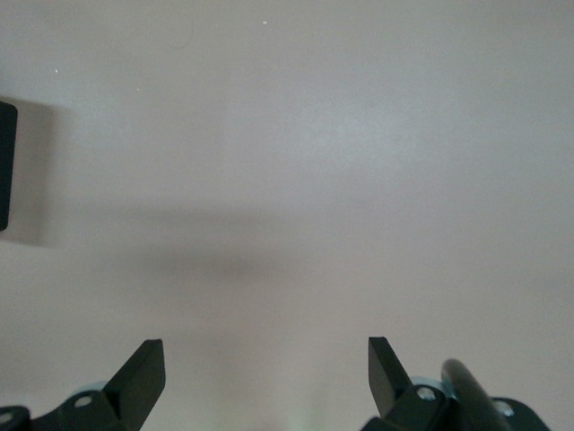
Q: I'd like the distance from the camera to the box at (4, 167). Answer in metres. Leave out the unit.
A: 0.589
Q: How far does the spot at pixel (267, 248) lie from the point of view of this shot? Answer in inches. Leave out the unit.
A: 24.6
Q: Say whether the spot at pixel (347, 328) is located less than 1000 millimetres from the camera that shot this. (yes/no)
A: Yes.
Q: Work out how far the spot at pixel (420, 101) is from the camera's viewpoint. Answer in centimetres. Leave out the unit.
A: 58.7
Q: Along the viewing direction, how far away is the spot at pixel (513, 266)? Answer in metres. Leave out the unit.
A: 0.625
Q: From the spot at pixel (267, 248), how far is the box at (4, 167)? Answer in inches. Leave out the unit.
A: 18.6
